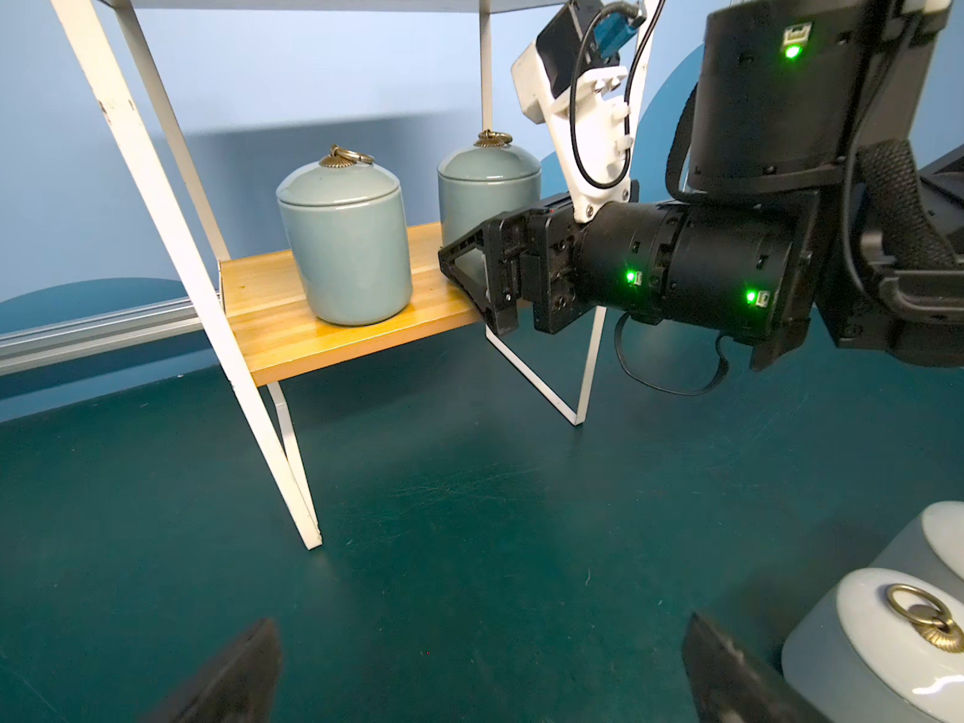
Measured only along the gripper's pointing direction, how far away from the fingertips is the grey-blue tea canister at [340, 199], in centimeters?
Close to 18.5 centimeters.

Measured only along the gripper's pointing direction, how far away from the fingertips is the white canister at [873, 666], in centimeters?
5.4 centimeters ahead.

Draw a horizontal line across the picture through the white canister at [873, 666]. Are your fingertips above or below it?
The fingertips appear above the white canister at [873, 666] in the picture.

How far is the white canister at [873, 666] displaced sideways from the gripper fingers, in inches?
7.3 inches right, roughly.

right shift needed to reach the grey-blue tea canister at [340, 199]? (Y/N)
N

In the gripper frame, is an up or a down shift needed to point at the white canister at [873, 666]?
The gripper should go down.

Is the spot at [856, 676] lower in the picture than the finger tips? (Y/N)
Y.

